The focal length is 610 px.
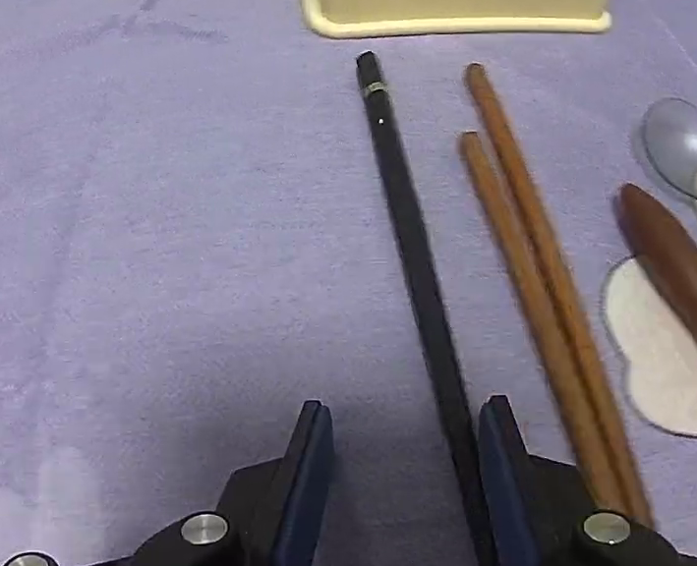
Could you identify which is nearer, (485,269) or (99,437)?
(99,437)

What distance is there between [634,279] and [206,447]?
0.121 m

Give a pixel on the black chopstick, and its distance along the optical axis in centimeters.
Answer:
[414,234], 16.1 centimeters

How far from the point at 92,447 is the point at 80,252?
0.189 feet

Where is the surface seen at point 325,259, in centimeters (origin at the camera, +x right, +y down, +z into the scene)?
(-0.6, -0.6, 15.8)

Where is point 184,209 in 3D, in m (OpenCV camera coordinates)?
(-0.047, -0.020, 0.166)

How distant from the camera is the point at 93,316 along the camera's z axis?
5.74 inches

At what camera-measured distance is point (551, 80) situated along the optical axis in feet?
0.680

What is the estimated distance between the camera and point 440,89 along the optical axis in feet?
0.657

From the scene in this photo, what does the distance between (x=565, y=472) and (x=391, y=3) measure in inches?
7.22

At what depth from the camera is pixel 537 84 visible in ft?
0.674

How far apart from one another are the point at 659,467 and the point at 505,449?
0.182 ft

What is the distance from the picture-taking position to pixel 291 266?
15.6cm

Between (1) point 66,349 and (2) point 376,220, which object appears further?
(2) point 376,220

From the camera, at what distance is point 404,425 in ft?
0.433

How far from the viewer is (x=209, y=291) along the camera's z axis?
0.151 metres

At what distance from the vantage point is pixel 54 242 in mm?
159
